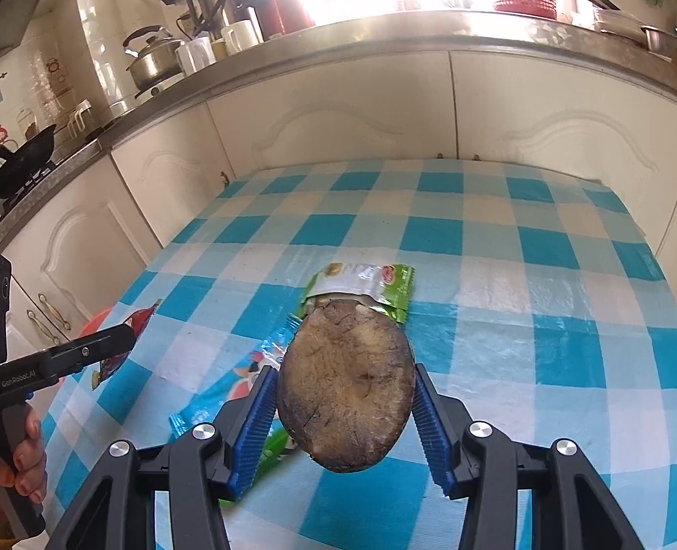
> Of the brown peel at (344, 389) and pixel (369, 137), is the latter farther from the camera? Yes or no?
Yes.
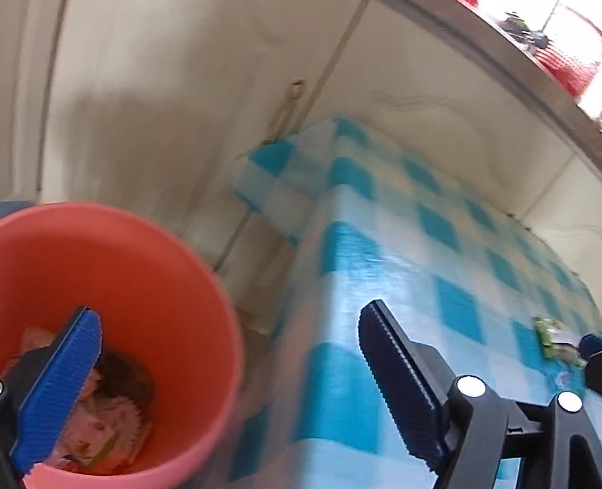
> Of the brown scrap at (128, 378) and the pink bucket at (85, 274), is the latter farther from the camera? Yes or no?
No.
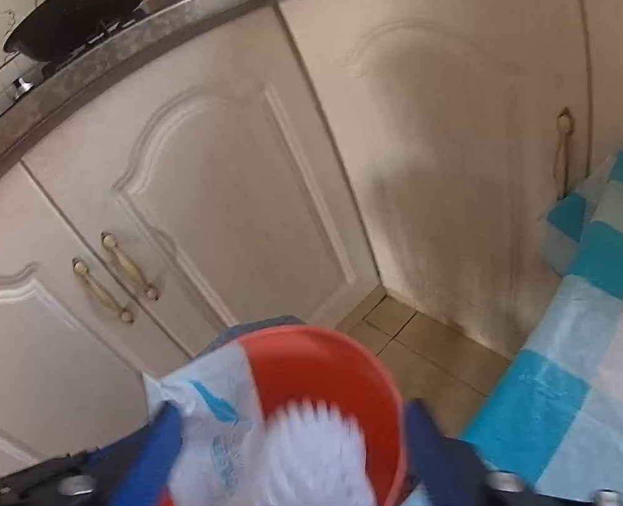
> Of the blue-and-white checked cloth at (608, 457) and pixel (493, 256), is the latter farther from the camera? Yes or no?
Yes.
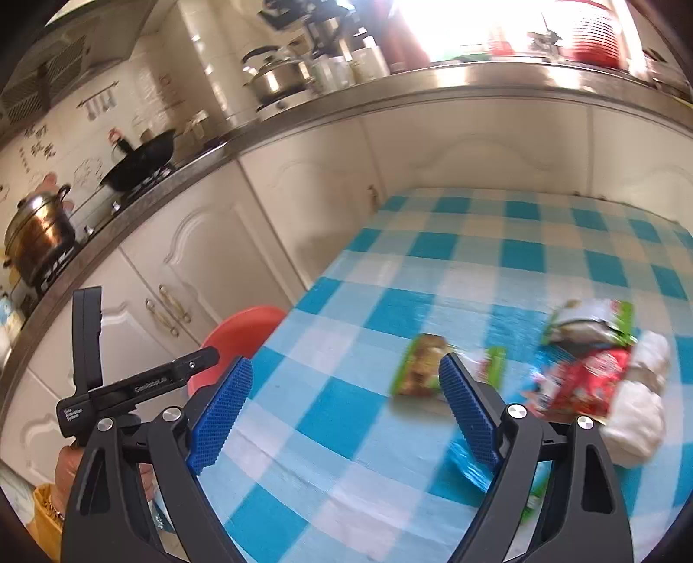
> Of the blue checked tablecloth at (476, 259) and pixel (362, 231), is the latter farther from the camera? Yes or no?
Yes.
